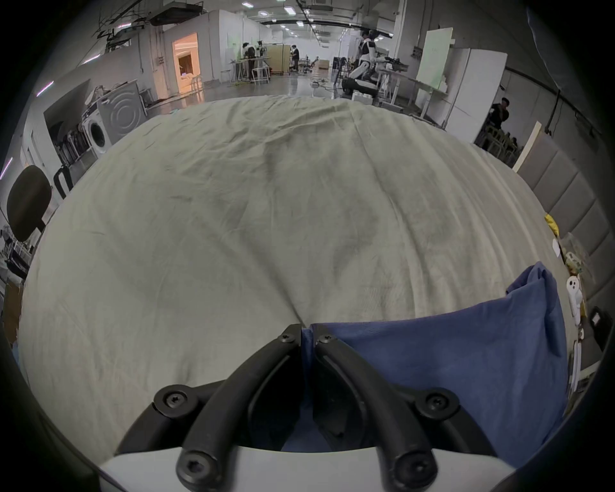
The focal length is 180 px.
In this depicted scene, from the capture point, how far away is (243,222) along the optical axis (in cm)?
15.6

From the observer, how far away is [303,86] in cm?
312.9

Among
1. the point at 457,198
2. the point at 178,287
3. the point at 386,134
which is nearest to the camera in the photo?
the point at 178,287

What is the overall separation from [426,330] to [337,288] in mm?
80

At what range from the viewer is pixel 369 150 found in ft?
0.839

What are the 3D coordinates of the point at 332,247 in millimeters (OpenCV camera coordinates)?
(20, 0, 149)

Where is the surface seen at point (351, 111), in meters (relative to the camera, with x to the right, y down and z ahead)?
(0.118, -0.363, 0.393)

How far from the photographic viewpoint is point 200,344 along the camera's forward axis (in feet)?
0.325

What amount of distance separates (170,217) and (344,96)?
12.420 ft

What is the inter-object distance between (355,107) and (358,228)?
0.492 m

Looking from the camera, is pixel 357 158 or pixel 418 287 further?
pixel 357 158

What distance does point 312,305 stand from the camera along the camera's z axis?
0.400 feet

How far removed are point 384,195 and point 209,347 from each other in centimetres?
22.0

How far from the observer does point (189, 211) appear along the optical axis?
161 mm

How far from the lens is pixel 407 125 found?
15.44 inches

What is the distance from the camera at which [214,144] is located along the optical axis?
24.6 cm

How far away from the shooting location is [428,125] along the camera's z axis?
0.466 meters

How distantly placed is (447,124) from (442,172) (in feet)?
10.992

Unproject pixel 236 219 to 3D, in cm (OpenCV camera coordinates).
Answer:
(-6.5, -2.5, 15.8)

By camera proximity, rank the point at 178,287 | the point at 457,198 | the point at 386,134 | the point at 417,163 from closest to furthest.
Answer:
1. the point at 178,287
2. the point at 457,198
3. the point at 417,163
4. the point at 386,134

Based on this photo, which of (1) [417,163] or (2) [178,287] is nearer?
(2) [178,287]

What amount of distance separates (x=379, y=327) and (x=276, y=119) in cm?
39.2

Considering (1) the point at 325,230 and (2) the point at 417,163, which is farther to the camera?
(2) the point at 417,163
